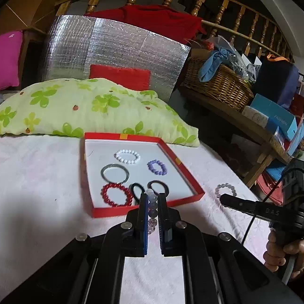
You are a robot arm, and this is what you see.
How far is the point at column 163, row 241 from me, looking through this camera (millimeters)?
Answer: That's 69 millimeters.
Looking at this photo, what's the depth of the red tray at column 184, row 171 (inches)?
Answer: Depth: 15.8 inches.
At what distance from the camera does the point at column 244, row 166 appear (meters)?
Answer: Roughly 0.796 meters from the viewpoint.
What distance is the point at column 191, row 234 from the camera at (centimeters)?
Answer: Roughly 6.8 centimeters.
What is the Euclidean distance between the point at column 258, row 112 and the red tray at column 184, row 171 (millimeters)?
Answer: Around 626 millimeters, point to point.
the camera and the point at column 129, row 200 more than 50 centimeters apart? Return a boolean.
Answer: false
